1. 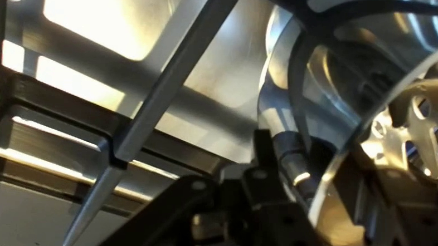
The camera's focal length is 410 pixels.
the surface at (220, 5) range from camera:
21 centimetres
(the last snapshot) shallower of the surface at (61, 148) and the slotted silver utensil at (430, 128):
the slotted silver utensil at (430, 128)
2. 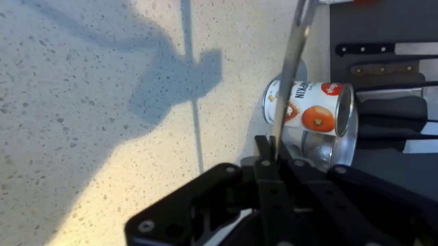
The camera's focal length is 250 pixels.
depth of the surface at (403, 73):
48 centimetres
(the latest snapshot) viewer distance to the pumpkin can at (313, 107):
33 centimetres
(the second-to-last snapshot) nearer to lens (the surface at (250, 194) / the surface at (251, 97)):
the surface at (250, 194)
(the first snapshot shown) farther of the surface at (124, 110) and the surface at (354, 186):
the surface at (124, 110)
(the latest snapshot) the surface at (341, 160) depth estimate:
48 centimetres
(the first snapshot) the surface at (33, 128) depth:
30 centimetres
